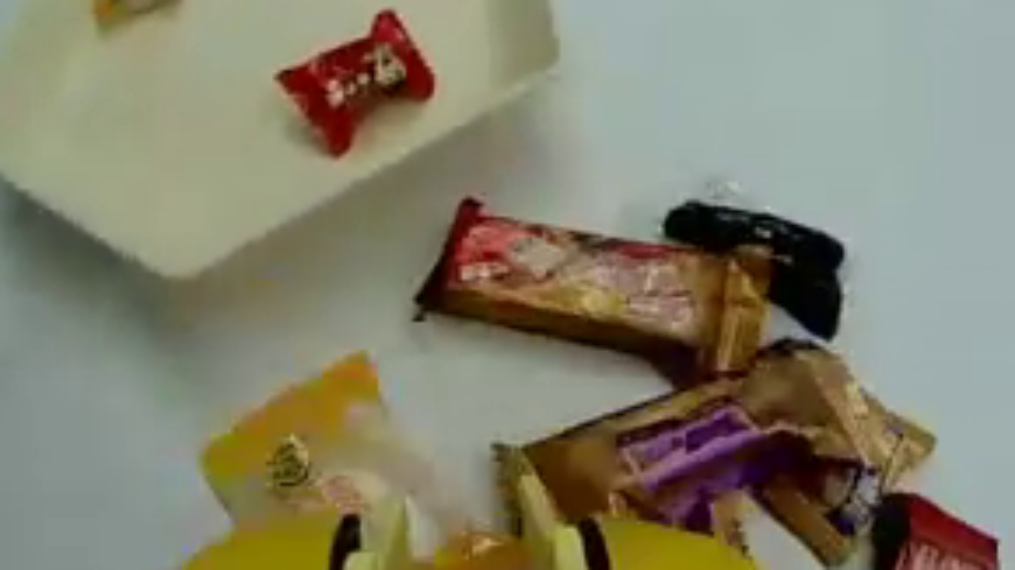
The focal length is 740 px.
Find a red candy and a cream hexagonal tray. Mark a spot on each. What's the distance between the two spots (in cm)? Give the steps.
Red candy: at (337, 85), depth ~ 21.8 cm
Cream hexagonal tray: at (152, 131), depth ~ 23.8 cm
Difference across the image ~ 7.1 cm
Depth difference = 23.8 - 21.8 = 2.0 cm
Distance = sqrt(difference across the image**2 + depth difference**2) = sqrt(7.1**2 + 2.0**2) = 7.4 cm
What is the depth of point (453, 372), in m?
0.183
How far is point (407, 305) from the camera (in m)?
0.195
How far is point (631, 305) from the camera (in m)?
0.175
